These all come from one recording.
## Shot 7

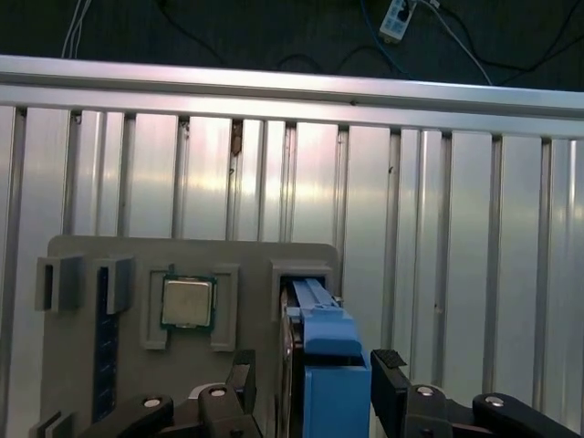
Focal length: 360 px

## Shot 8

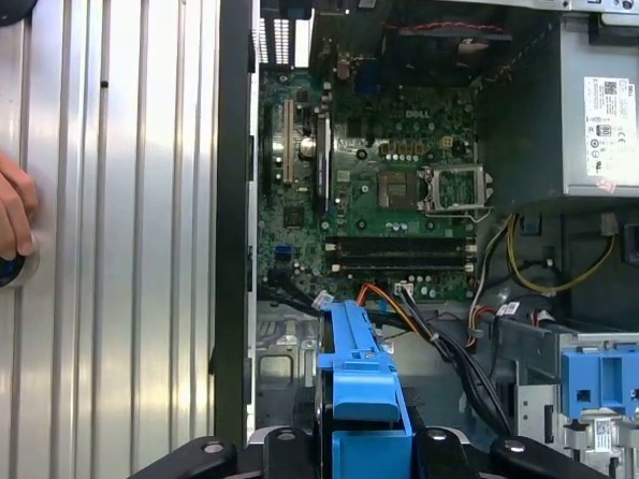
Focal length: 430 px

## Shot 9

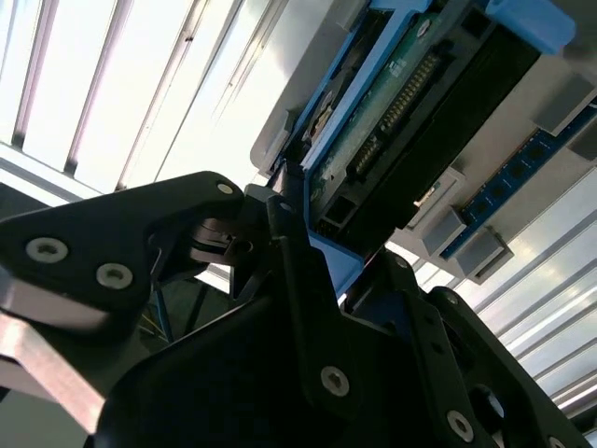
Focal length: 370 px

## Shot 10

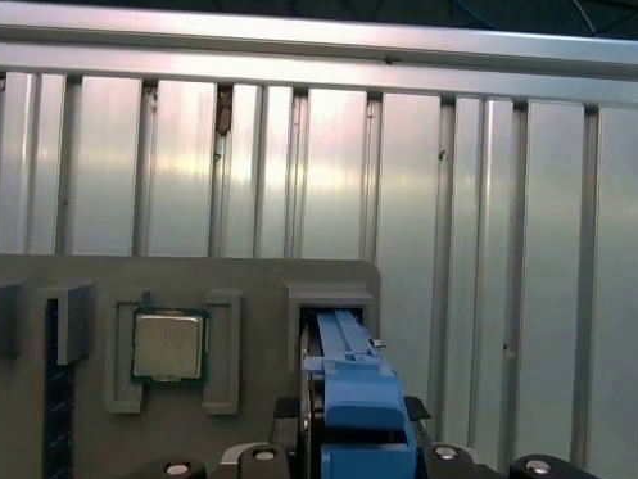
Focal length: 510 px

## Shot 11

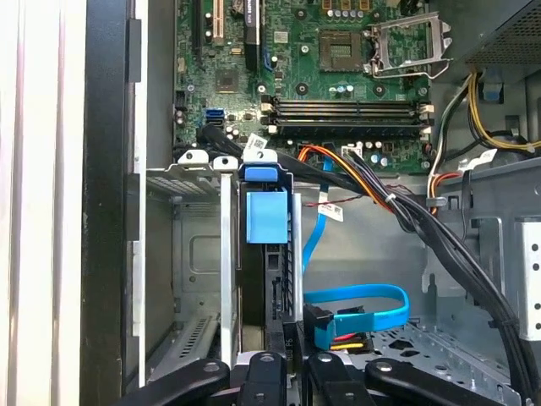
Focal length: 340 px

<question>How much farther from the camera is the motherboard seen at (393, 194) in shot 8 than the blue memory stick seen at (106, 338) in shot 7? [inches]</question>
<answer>8.4</answer>
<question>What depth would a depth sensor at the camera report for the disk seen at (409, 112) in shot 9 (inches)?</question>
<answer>4.3</answer>
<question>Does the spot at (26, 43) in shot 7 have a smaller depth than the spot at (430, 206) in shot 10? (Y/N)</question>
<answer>N</answer>
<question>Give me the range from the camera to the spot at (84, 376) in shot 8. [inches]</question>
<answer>17.3</answer>
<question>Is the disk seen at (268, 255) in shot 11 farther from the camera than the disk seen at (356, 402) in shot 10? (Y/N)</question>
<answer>Y</answer>
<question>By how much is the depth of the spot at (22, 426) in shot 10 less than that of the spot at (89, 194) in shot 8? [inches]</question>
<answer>7.8</answer>
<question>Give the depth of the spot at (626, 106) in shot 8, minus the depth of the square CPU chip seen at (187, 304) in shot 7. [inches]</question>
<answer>3.3</answer>
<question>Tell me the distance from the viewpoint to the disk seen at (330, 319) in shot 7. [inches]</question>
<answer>5.1</answer>
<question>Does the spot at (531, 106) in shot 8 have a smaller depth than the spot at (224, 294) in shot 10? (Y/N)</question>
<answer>N</answer>
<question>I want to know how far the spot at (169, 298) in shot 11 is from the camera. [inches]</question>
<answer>11.5</answer>
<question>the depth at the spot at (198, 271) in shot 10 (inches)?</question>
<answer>10.1</answer>
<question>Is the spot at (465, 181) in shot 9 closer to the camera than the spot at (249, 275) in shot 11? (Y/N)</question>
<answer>N</answer>
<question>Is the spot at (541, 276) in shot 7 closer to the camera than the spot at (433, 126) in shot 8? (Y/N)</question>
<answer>Y</answer>
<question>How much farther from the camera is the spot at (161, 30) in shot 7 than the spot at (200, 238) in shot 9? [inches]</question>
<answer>39.6</answer>
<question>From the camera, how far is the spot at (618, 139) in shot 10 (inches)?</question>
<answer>11.0</answer>
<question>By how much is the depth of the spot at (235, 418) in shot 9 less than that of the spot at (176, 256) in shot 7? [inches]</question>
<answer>7.7</answer>
